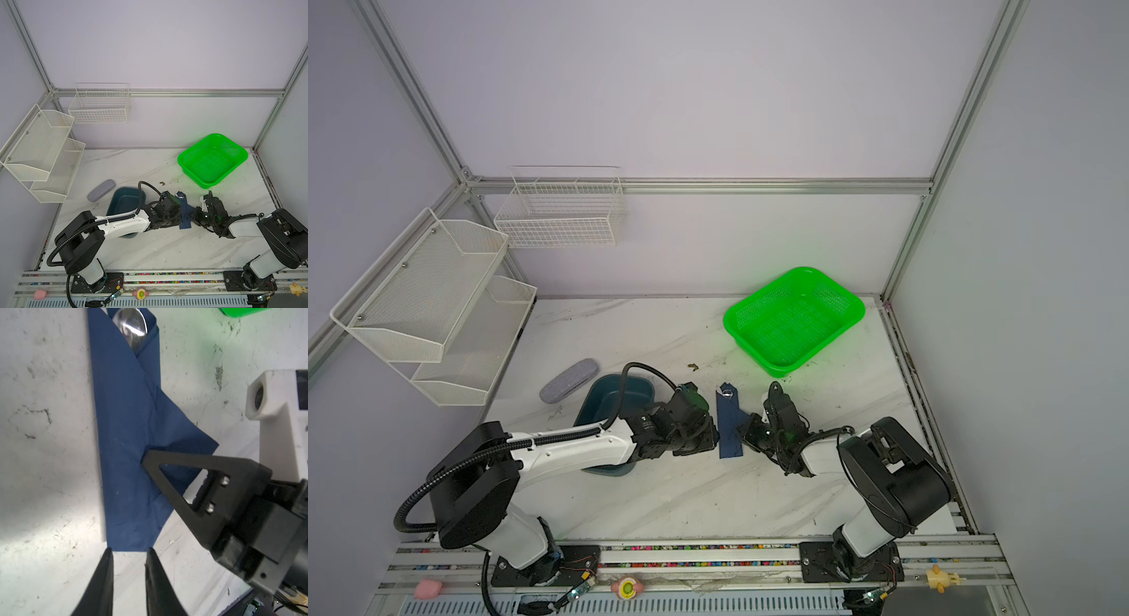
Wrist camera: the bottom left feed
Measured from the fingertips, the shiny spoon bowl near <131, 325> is 6.5 inches away.
